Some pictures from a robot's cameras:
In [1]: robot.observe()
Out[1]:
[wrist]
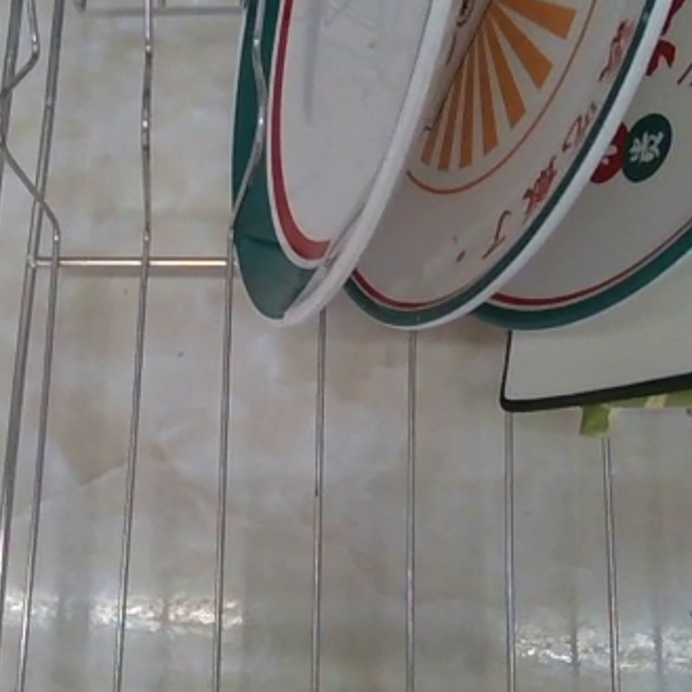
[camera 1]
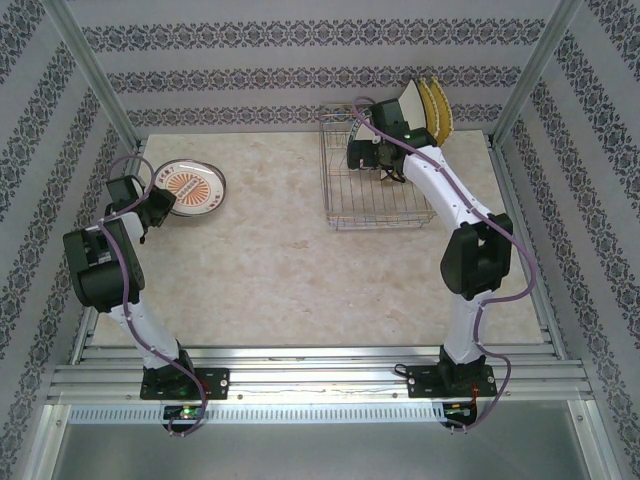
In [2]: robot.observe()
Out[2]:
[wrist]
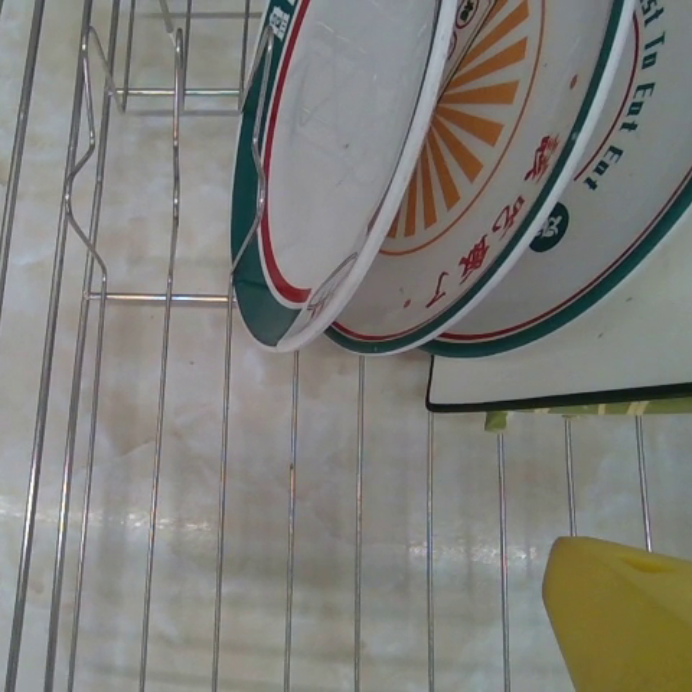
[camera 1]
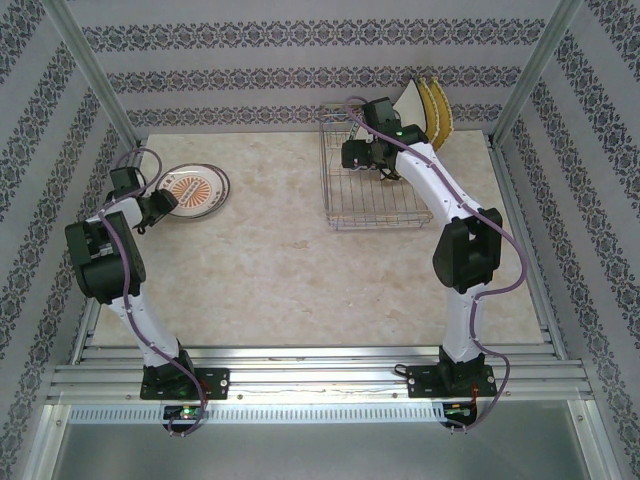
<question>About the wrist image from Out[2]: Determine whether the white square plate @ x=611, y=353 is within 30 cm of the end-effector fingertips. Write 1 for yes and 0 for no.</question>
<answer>1</answer>
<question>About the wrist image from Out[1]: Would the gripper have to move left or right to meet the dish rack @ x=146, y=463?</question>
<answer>Left.</answer>
